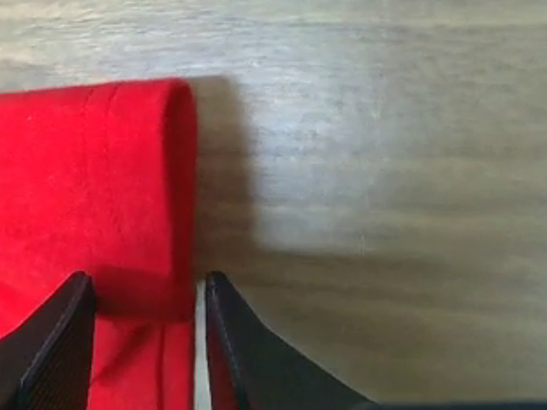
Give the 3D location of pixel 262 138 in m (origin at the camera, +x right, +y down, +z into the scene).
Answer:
(-0.003, -0.014, 0.151)

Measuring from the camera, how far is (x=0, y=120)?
15.3cm

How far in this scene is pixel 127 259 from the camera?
152mm

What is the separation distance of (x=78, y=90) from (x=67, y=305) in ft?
0.171

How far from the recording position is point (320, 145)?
147mm

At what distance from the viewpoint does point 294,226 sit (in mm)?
152

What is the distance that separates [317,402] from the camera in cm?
8.1

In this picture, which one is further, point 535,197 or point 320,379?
point 535,197

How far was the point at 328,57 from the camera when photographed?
0.471 feet

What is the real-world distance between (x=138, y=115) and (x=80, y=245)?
36mm

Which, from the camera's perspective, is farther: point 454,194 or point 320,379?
point 454,194

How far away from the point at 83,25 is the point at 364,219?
3.14 inches

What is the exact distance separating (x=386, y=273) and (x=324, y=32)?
5.1cm

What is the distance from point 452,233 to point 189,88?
0.061m

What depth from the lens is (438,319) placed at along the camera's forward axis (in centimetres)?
14.5

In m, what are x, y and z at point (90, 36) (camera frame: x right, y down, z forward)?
(-0.044, -0.040, 0.160)

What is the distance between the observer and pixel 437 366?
146 mm

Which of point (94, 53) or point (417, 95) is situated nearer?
point (417, 95)

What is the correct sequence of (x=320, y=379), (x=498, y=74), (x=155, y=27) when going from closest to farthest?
(x=320, y=379) < (x=498, y=74) < (x=155, y=27)

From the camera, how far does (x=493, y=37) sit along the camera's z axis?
134mm

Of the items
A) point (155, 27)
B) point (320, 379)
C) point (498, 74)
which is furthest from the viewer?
point (155, 27)

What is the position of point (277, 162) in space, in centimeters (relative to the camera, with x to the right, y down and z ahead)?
(0.0, -0.9, 15.1)

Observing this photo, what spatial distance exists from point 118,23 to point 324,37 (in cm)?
4.9
